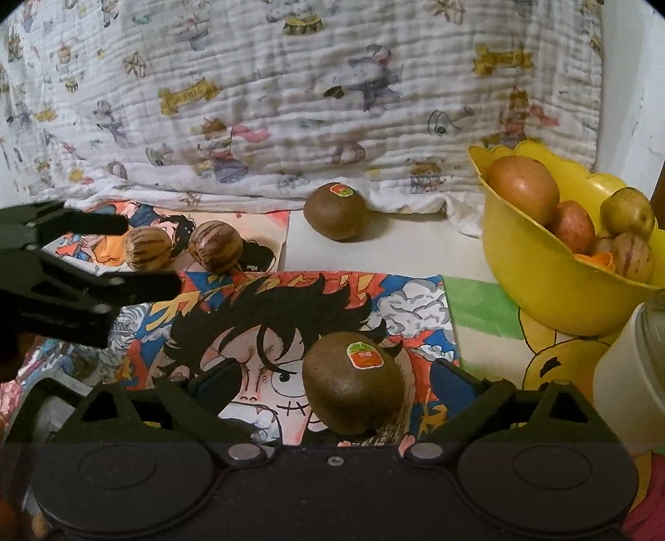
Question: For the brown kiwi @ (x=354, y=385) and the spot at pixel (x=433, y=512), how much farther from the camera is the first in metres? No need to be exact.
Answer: 0.12m

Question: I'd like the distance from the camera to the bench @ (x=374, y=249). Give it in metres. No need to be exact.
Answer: 0.30m

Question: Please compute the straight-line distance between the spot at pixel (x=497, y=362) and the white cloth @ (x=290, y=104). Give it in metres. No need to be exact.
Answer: 0.29m

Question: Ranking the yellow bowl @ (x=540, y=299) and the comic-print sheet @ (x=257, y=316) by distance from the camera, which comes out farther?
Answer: the comic-print sheet

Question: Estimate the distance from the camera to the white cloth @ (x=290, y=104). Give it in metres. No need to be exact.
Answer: 0.26m

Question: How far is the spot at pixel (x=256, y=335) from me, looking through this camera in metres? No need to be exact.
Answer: 0.23m

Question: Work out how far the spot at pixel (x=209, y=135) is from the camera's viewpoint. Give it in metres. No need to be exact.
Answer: 0.28m

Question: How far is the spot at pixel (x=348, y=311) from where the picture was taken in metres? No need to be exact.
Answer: 0.24m

